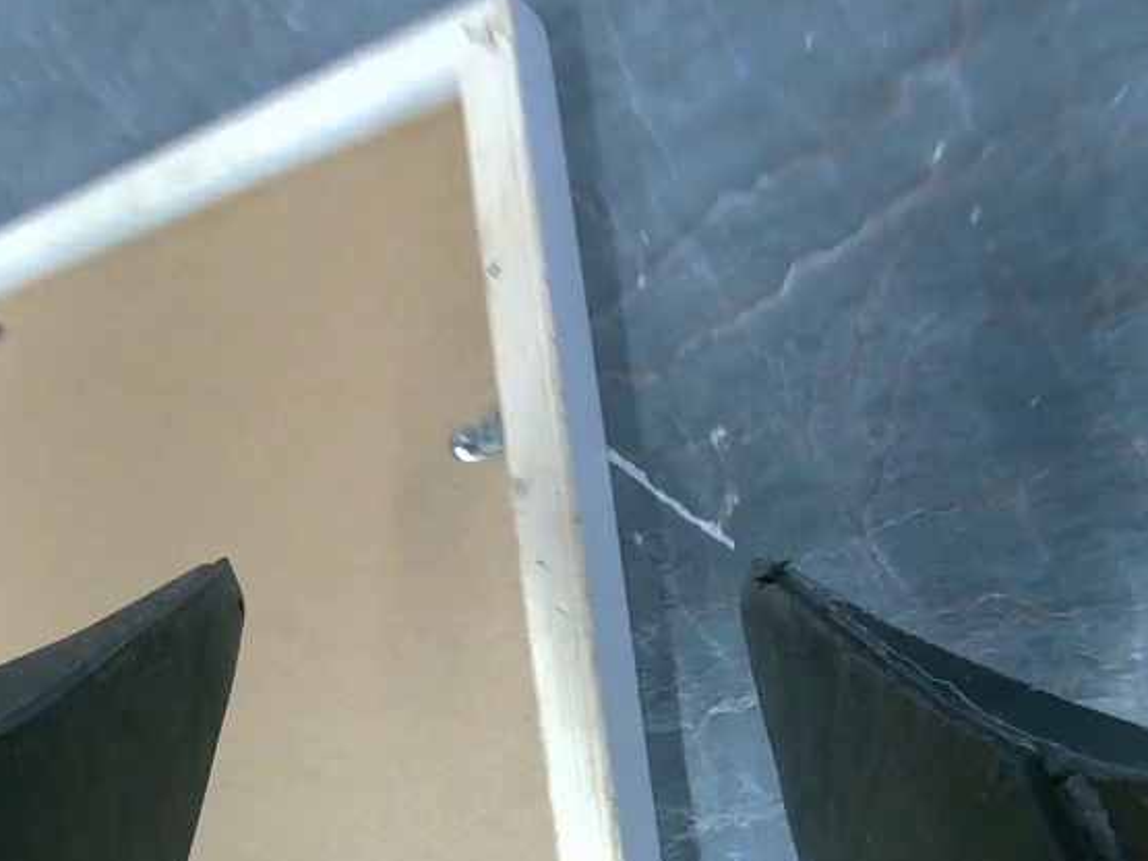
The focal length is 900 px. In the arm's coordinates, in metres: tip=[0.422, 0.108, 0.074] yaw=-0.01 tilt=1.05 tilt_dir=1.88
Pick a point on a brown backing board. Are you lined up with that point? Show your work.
Brown backing board: at (230, 383)
Where the gripper would land if it went straight down: (595, 575)
Error right in the picture: about -0.111 m
Error up in the picture: about 0.052 m
Picture right, in the arm's axes = (cos(yaw), sin(yaw)) = (cos(-0.01), sin(-0.01)) = (1.000, -0.010)
Picture up, in the arm's axes = (-sin(yaw), cos(yaw)) = (0.010, 1.000)
Move = error right * picture right + error up * picture up = -0.111 * (1.000, -0.010) + 0.052 * (0.010, 1.000) = (-0.110, 0.053) m
Goal = tip + move = (0.422, 0.108) + (-0.110, 0.053) = (0.312, 0.161) m
Distance to move = sqrt((-0.110)^2 + 0.053^2) = 0.122 m
Lined up (within 0.02 m)? 0.122 >= 0.02, so no
